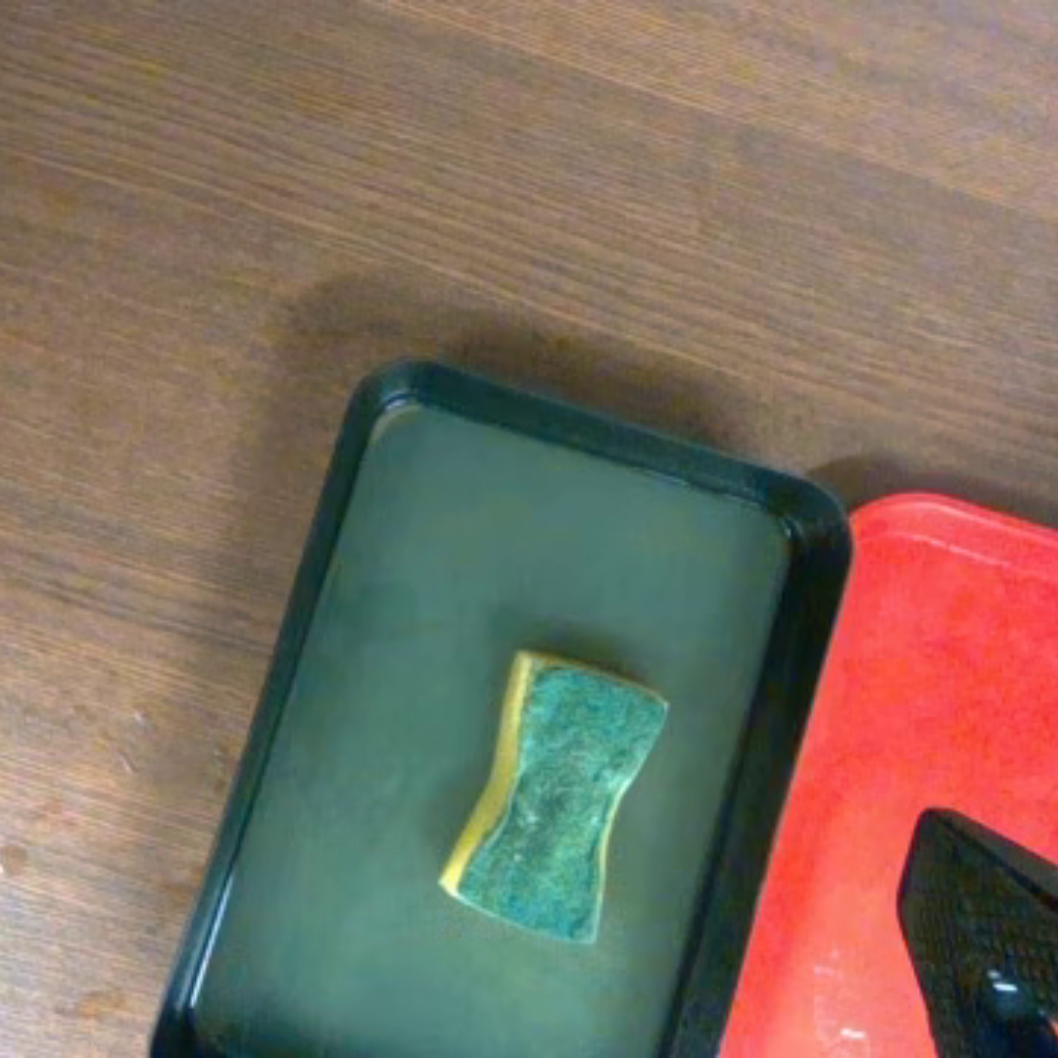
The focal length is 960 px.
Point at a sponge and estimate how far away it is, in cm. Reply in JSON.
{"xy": [586, 718], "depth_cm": 34.4}
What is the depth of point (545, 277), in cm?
38.7
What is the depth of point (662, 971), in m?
0.36
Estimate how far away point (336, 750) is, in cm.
36.1
